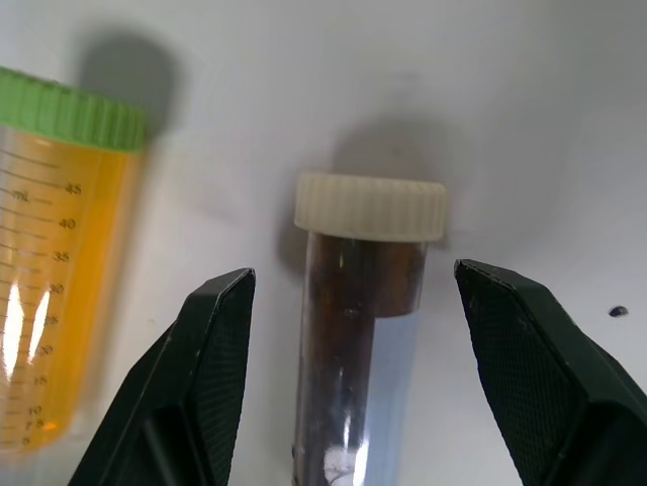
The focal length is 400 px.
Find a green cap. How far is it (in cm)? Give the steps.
Location: (53, 110)
Opposite edges: (61, 141), (76, 89)
Size in the image = √((76 - 61)² + (141 - 89)²) = 54 px
True size ≈ 1.2 cm
Distance = focal length · true size / size in the image = 400 · 1.2 / 54 = 8.9 cm
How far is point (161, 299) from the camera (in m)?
0.12
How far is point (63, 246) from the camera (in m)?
0.10
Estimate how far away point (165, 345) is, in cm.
6.7
